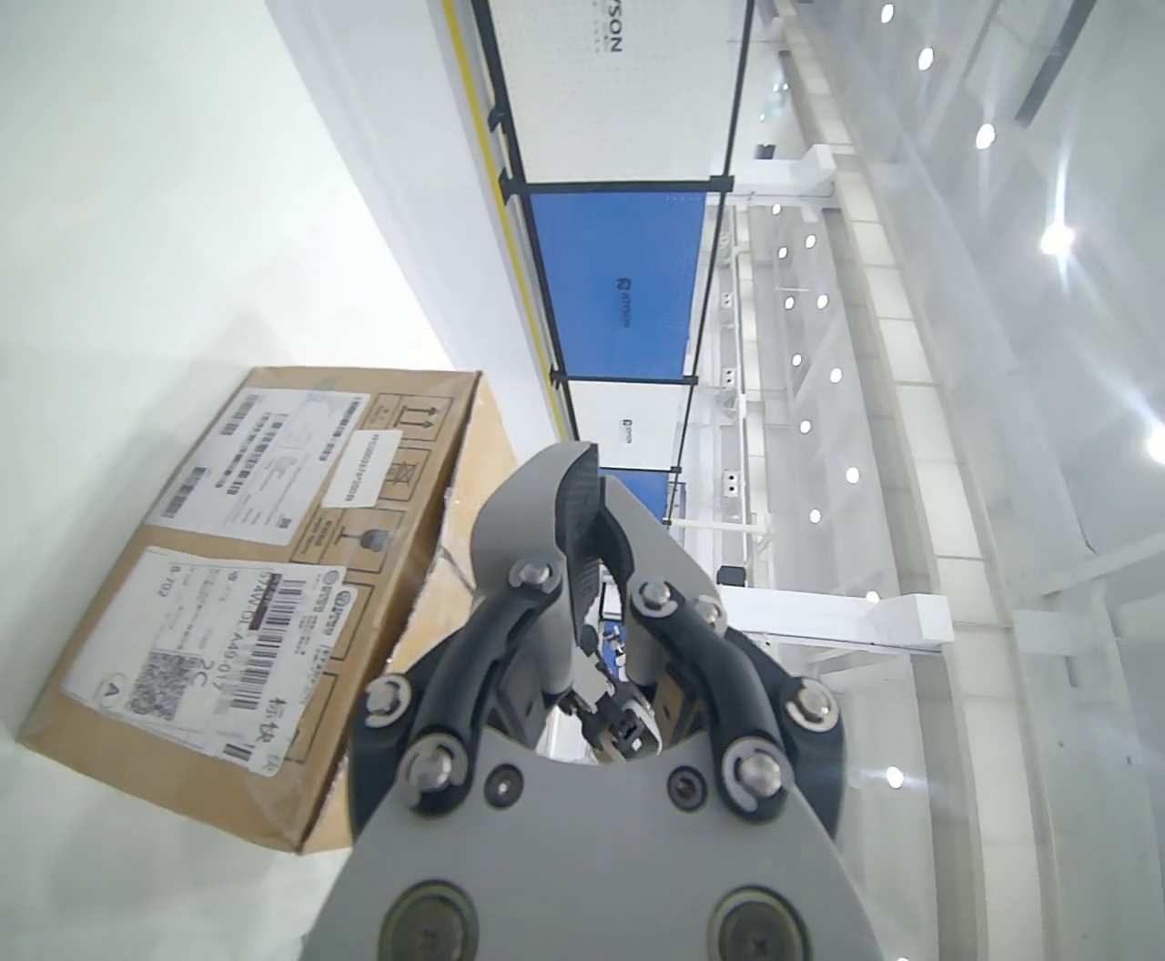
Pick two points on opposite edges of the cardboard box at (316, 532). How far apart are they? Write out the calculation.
True span ~ 23.0 cm
Endpoints: (173, 810), (400, 371)
Apparent span = sqrt((400 - 173)**2 + (810 - 371)**2) = 494 px
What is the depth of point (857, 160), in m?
5.961
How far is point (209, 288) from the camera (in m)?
0.251
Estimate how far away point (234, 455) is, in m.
0.243
